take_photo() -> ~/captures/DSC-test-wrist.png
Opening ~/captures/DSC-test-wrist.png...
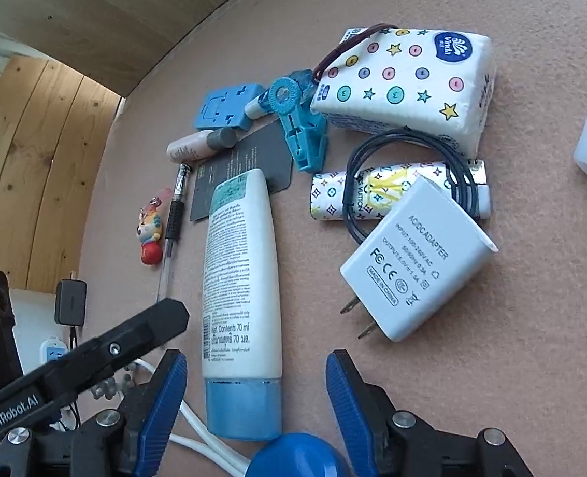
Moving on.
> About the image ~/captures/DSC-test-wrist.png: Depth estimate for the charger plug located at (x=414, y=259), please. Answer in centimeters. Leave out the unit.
9.8
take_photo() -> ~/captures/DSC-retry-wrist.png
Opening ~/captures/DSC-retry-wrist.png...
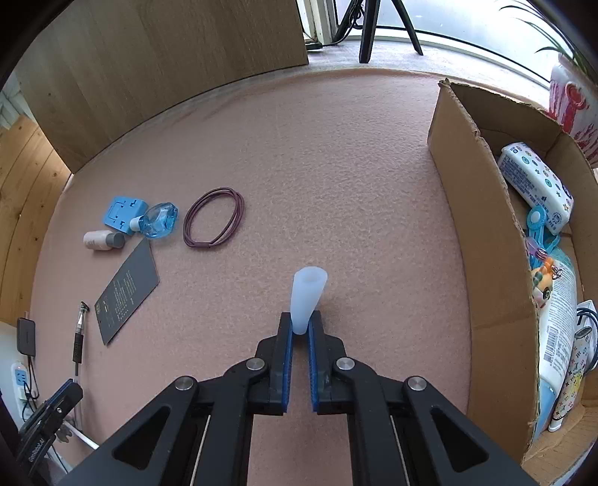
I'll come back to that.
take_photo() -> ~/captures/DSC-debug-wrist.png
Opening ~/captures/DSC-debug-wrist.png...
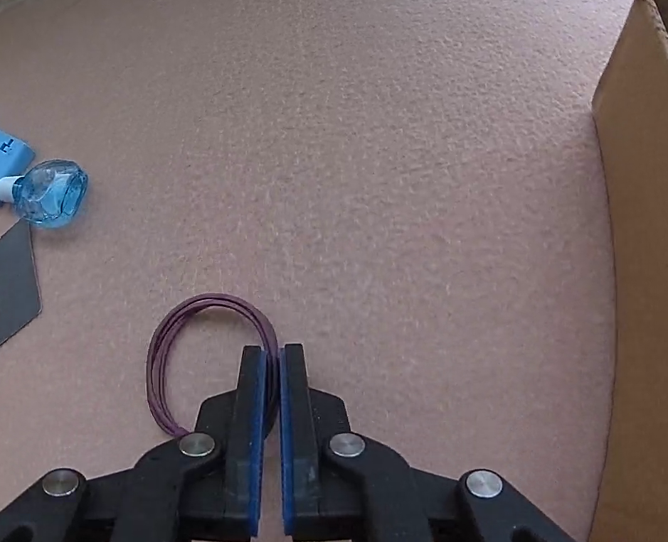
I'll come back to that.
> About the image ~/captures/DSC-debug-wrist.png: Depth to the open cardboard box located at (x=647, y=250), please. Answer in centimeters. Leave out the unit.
10.6
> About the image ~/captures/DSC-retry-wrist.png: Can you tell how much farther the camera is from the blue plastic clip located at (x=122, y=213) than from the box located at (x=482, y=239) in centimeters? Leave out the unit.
9.2
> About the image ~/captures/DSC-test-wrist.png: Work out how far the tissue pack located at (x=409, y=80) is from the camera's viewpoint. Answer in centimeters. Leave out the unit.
10.9
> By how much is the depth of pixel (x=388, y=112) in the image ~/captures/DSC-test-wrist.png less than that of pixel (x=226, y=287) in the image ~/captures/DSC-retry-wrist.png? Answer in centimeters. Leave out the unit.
2.7
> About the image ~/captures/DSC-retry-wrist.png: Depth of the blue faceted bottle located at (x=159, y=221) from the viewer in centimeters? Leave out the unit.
15.6
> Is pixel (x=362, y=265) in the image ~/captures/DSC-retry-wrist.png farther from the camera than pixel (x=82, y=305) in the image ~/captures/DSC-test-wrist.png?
No.
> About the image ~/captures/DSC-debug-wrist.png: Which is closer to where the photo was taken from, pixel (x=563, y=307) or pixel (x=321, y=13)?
pixel (x=563, y=307)
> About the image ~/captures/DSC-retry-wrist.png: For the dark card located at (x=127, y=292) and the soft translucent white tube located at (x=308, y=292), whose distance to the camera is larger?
dark card
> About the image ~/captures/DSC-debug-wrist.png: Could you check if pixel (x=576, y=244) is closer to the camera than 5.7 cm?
No.
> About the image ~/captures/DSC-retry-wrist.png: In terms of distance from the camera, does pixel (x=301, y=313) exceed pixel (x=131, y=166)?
No.
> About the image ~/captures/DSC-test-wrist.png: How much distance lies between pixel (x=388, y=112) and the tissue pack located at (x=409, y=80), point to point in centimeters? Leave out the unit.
1.6
